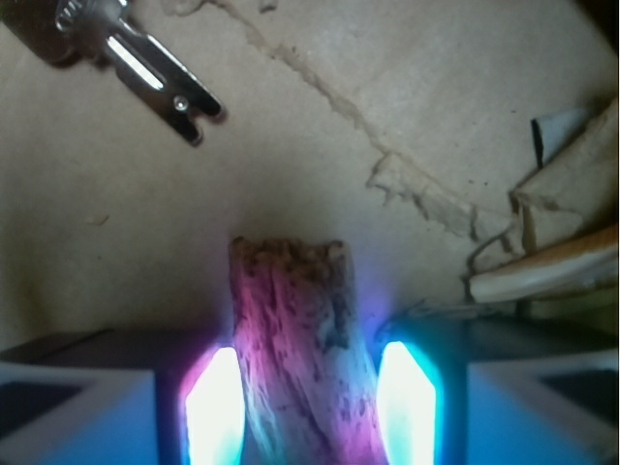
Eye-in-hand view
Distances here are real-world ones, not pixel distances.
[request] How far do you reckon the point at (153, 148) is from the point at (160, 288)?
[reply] 2.7cm
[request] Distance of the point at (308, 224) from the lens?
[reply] 6.0cm
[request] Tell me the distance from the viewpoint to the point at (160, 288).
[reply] 6.2cm
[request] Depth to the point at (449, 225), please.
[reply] 5.9cm
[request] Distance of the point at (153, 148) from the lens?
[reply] 5.7cm
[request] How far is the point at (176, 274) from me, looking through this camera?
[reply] 6.2cm
